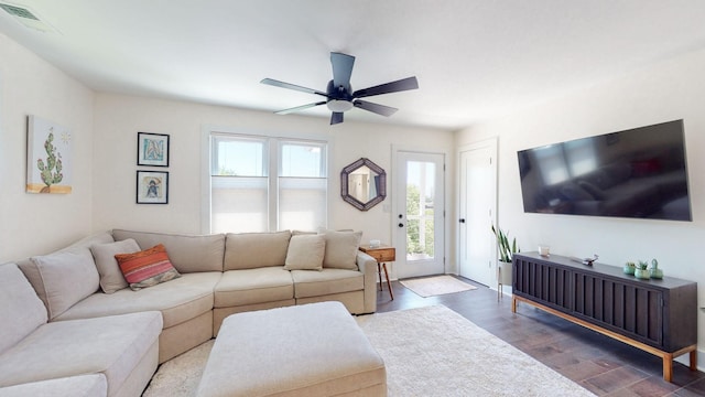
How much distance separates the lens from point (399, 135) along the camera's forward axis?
451 cm

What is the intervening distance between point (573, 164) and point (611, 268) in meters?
1.04

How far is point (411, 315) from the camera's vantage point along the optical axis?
310cm

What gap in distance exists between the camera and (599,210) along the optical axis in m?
2.67

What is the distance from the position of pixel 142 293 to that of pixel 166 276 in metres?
0.37

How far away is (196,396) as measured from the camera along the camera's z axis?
1.24 meters

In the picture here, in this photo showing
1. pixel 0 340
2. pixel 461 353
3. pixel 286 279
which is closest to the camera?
pixel 0 340

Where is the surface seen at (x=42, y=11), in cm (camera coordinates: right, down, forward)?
(-199, -120, 177)

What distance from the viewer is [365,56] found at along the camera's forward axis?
2281 millimetres

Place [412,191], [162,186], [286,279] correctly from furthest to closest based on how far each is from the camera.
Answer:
[412,191] → [162,186] → [286,279]

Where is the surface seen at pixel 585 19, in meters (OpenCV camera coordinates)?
(1.51, -1.16, 1.79)

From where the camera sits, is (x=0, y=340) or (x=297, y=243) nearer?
(x=0, y=340)

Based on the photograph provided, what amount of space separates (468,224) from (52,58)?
17.3 feet

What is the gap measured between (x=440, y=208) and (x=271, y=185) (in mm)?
2803

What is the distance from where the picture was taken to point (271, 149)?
149 inches

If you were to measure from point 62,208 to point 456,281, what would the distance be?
4925mm

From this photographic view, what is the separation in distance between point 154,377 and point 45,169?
6.82 feet

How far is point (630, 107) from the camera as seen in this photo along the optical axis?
2582 millimetres

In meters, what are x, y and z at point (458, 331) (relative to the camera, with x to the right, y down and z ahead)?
(1.06, 1.32, 2.75)

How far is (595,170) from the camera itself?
265 cm

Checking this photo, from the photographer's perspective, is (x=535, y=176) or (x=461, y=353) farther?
(x=535, y=176)

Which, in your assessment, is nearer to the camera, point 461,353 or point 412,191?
point 461,353

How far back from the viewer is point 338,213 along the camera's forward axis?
163 inches
